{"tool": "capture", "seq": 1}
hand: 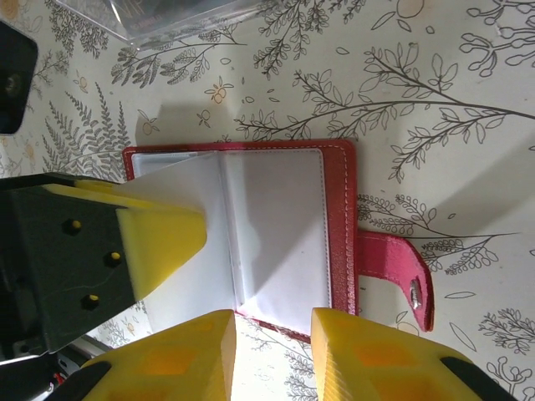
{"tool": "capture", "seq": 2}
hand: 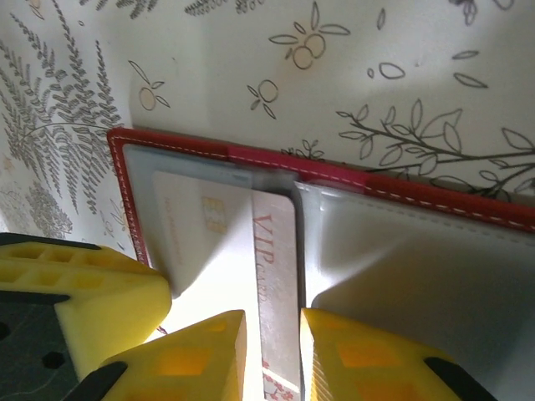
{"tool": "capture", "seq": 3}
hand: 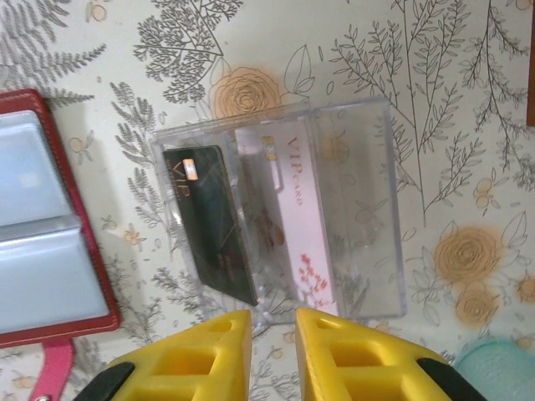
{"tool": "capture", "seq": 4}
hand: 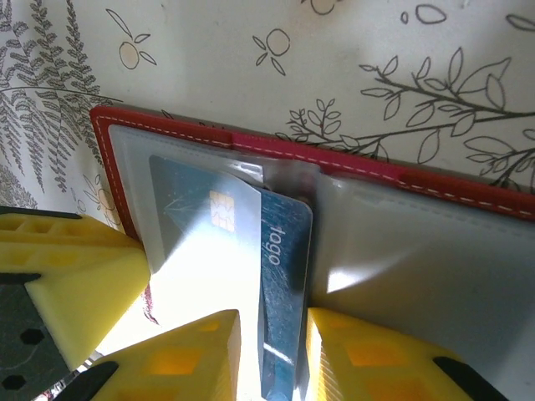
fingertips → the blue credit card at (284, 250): 0.9 in.
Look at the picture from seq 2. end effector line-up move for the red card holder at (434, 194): Right 1.3 in, up 1.8 in.
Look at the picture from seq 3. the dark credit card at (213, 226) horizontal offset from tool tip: Left 1.2 in.
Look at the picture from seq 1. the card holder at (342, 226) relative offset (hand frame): Right 1.2 in, up 0.1 in, forward 2.1 in.
